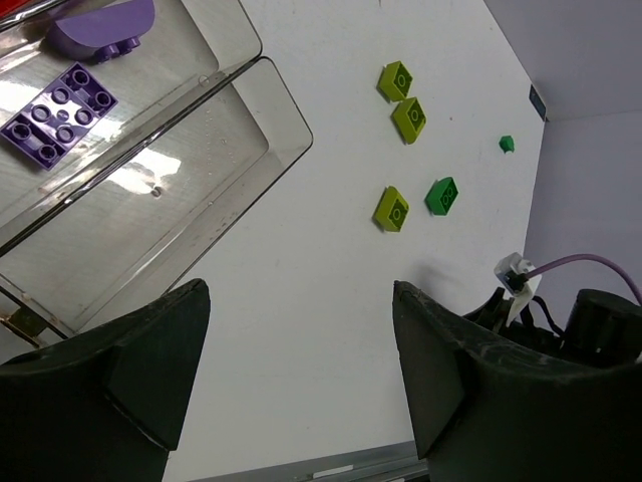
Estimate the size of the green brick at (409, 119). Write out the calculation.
Actual size ≈ 4.4 cm
Opposite edges: (401, 103), (417, 135)
Apparent size = sqrt((417 - 401)^2 + (135 - 103)^2) = 36 px
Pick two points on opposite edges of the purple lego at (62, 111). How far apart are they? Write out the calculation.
Actual size ≈ 6.2 cm
Opposite edges: (23, 151), (95, 79)
Apparent size = sqrt((95 - 23)^2 + (151 - 79)^2) = 102 px
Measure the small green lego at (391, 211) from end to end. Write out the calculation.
Actual size ≈ 4.8 cm
Opposite edges: (384, 229), (399, 192)
Apparent size = sqrt((399 - 384)^2 + (229 - 192)^2) = 40 px
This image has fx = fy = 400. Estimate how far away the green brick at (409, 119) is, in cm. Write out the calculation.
Distance = focal length * actual size / apparent size = 400 * 4.4 / 36 = 48.9 cm
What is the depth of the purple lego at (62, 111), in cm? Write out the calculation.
Distance = focal length * actual size / apparent size = 400 * 6.2 / 102 = 24.3 cm
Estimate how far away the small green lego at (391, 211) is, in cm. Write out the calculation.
Distance = focal length * actual size / apparent size = 400 * 4.8 / 40 = 48.0 cm
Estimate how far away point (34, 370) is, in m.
0.064
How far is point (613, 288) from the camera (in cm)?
76.4
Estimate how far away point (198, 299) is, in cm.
13.6
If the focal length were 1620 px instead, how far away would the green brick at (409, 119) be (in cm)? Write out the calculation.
Distance = focal length * actual size / apparent size = 1620 * 4.4 / 36 = 198.0 cm
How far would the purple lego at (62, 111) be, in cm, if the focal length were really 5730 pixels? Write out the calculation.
Distance = focal length * actual size / apparent size = 5730 * 6.2 / 102 = 348.3 cm
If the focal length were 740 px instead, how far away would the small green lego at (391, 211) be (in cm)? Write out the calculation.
Distance = focal length * actual size / apparent size = 740 * 4.8 / 40 = 88.8 cm
